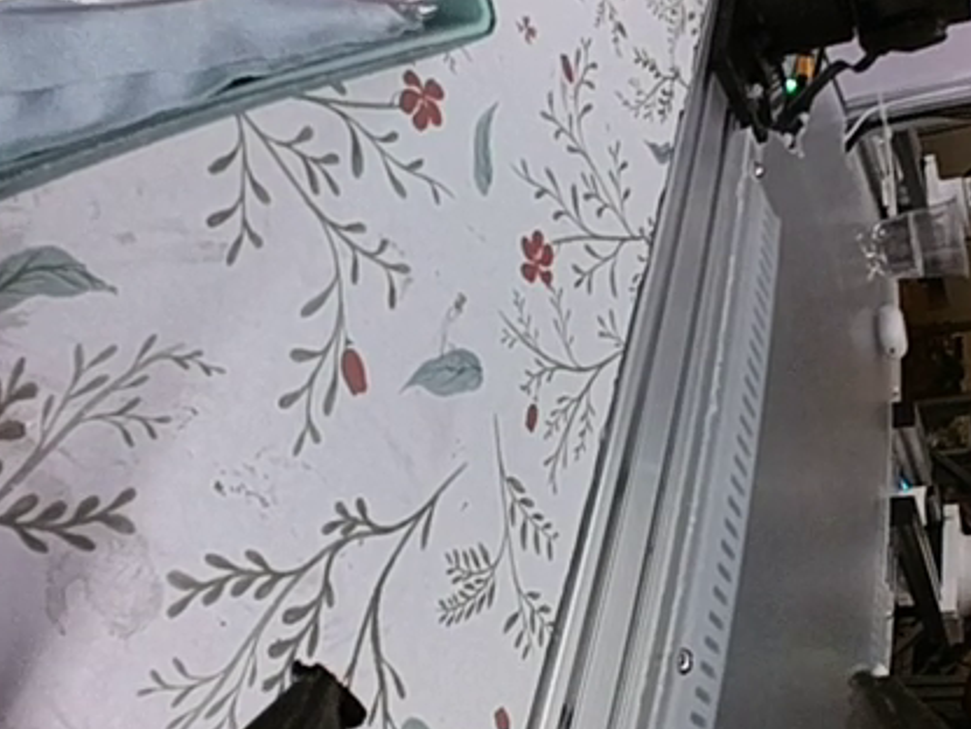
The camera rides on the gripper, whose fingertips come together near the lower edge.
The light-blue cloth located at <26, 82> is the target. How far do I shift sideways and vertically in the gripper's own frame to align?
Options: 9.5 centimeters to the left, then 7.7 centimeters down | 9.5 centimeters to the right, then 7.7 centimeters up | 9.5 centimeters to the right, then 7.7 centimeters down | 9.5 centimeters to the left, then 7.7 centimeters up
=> 9.5 centimeters to the left, then 7.7 centimeters up
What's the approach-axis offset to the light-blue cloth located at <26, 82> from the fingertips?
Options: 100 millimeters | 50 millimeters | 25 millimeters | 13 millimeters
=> 50 millimeters
